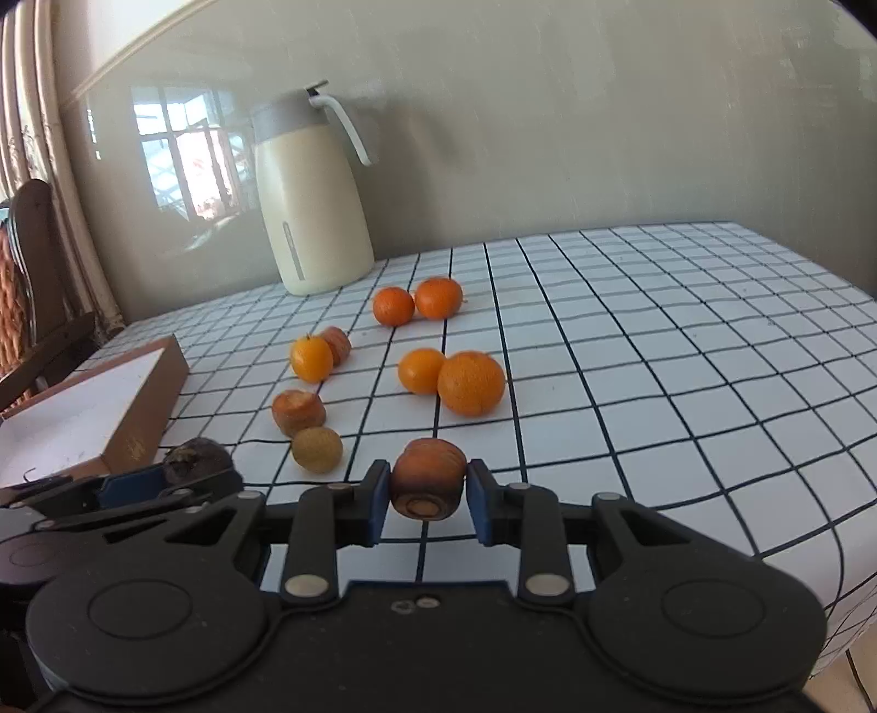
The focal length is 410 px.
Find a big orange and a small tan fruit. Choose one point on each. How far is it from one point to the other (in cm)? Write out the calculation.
Big orange: at (470, 377), depth ≈ 23.1 cm
Small tan fruit: at (318, 449), depth ≈ 21.7 cm
Gap across the image ≈ 9.3 cm
Depth gap = 23.1 − 21.7 = 1.4 cm
Straight-line distance = √(gap across the image² + depth gap²) = √(9.3² + 1.4²) = 9.4 cm
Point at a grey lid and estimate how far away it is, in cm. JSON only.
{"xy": [290, 112], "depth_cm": 41.0}
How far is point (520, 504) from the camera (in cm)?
9.6
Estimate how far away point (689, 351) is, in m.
0.25
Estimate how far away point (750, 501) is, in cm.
14.1
